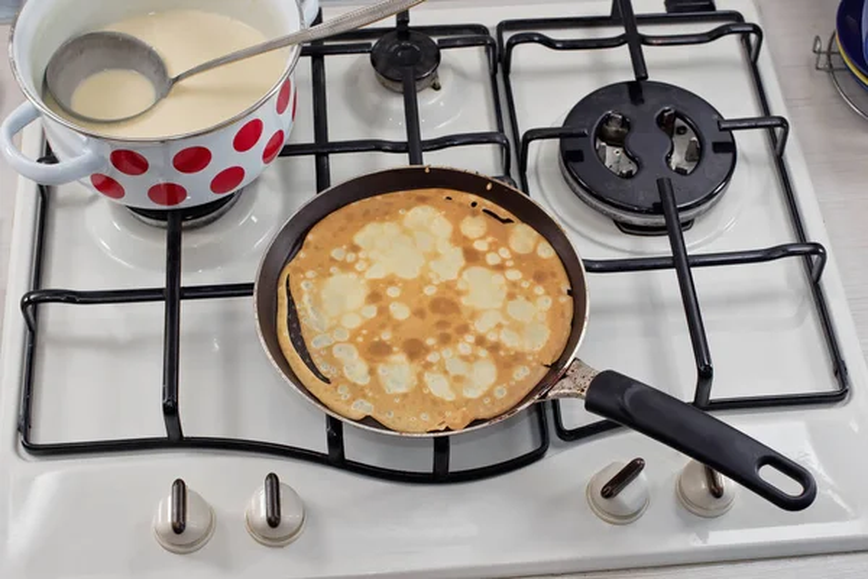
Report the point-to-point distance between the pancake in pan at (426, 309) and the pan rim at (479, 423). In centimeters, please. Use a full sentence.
The distance from the pancake in pan at (426, 309) to the pan rim at (479, 423) is 9.2 cm.

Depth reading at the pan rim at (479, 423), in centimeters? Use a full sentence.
The pan rim at (479, 423) sits 106.9 cm from the camera.

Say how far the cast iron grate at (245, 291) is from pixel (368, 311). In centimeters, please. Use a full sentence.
Measured point to point, the cast iron grate at (245, 291) and pixel (368, 311) are 8.2 cm apart.

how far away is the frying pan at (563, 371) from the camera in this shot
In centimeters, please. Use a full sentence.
Looking through the camera, the frying pan at (563, 371) is about 104.4 cm away.

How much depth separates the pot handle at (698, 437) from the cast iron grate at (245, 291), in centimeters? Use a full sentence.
The depth gap between the pot handle at (698, 437) and the farther cast iron grate at (245, 291) is 14.6 cm.

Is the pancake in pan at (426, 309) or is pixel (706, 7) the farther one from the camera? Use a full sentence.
Of the pancake in pan at (426, 309) and pixel (706, 7), the more distant from the viewpoint is pixel (706, 7).

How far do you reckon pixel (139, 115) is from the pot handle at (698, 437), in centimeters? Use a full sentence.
Between pixel (139, 115) and the pot handle at (698, 437), the distance is 42.6 cm.

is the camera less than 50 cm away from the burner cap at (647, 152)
nope

